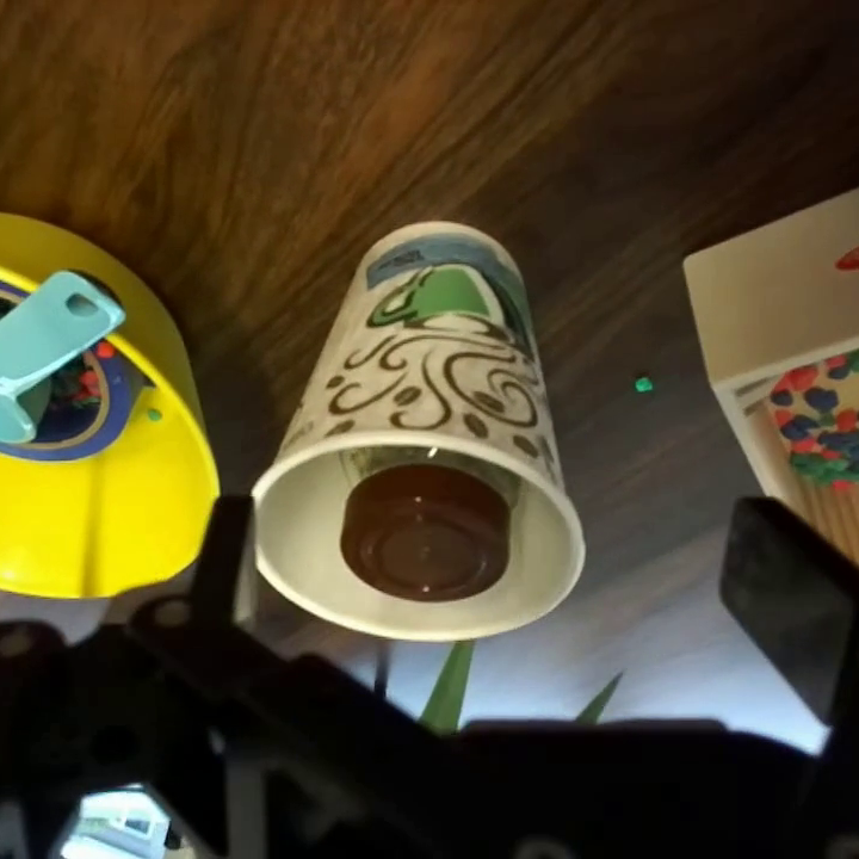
A gripper closing on the cup needs an opening of about 0.078 m.
Given the table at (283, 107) and the brown-capped bottle, the farther one from the lens is the table.
Straight-line distance, the brown-capped bottle at (427, 533) to the table: 0.139 m.
At its longest, the cup measures roughly 0.118 m.
The cup appears at a camera distance of 0.226 m.
